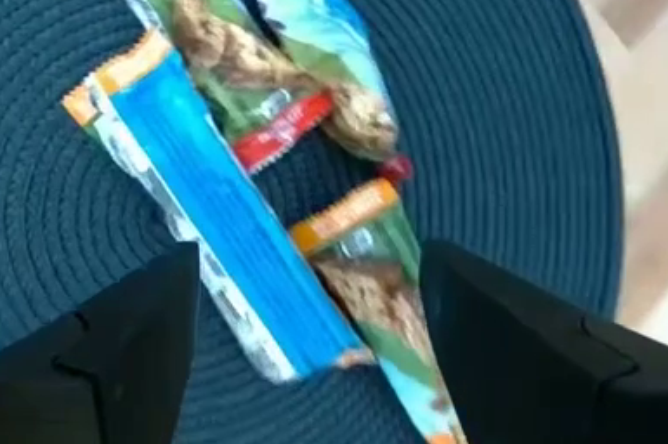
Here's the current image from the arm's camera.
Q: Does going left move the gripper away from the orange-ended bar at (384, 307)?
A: Yes
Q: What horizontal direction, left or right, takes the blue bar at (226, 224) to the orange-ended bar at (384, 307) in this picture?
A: Right
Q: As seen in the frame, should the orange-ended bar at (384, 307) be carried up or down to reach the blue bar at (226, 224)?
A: Up
